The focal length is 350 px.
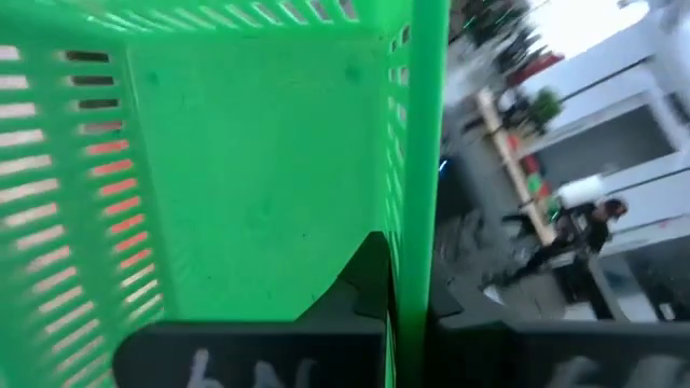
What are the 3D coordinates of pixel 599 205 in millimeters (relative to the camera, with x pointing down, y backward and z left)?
(88, -2775, -2031)

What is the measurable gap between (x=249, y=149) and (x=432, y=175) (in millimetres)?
151

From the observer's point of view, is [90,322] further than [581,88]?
No

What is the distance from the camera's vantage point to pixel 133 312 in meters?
0.205

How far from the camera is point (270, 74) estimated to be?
0.597 feet

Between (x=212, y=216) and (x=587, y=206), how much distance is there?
3278 mm

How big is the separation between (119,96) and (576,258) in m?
3.405

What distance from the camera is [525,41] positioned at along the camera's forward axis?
10.280ft

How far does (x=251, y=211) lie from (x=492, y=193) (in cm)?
292.8

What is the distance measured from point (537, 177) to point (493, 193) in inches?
13.74

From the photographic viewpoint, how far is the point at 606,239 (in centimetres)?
277.1

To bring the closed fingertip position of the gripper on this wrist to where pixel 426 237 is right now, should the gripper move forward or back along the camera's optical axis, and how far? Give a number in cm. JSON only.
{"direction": "back", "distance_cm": 4.4}

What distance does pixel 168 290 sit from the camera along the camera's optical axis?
226mm

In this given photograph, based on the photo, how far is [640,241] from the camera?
302.6 cm

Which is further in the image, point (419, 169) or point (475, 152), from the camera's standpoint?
point (475, 152)

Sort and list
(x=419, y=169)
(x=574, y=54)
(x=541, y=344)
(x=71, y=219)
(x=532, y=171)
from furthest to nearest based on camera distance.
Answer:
(x=574, y=54), (x=532, y=171), (x=71, y=219), (x=419, y=169), (x=541, y=344)

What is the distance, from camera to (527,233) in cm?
279.9

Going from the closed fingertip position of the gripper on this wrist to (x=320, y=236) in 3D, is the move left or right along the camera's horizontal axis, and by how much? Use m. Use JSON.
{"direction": "left", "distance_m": 0.026}

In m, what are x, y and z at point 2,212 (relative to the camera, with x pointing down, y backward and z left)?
(0.008, -0.145, 0.144)

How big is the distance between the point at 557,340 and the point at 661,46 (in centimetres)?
412.0

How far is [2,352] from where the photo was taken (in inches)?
5.73

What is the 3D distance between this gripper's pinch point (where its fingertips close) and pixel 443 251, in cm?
311.2

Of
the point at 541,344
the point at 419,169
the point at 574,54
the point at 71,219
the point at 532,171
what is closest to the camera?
the point at 541,344

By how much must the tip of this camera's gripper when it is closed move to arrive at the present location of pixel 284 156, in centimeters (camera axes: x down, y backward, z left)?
(-3.9, -8.4, 4.5)

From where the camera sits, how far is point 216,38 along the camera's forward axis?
181 mm

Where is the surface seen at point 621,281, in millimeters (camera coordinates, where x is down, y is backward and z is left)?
(721, -2846, -2263)

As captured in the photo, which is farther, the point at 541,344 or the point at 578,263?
the point at 578,263
